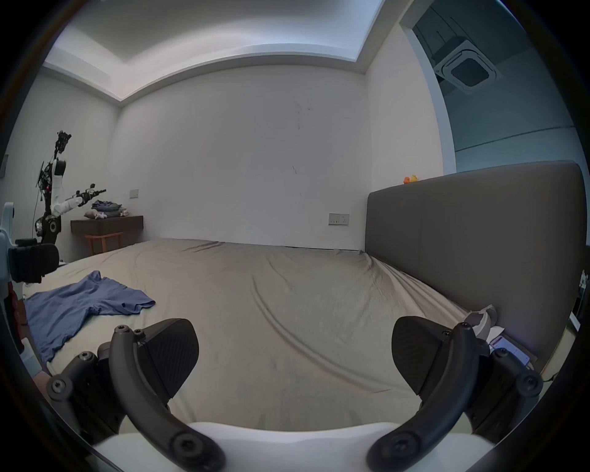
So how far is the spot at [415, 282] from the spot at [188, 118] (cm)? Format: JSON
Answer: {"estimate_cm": 222}
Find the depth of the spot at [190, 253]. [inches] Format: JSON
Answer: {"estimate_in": 40}
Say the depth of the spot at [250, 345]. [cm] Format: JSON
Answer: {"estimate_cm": 34}
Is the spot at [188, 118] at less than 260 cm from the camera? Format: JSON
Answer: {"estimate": true}
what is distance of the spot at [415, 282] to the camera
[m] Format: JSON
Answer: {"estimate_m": 0.68}
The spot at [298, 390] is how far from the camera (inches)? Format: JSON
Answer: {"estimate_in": 9}
